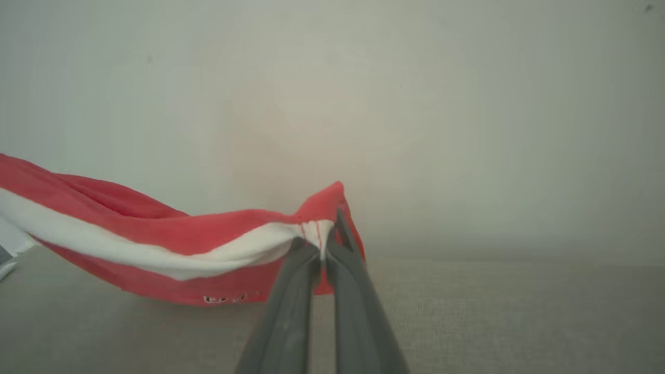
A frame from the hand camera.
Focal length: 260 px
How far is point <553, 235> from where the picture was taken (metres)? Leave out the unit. 0.350
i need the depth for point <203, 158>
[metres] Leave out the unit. 0.452
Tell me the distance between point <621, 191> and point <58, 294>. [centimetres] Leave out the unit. 75.3
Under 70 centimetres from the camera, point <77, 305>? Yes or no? Yes
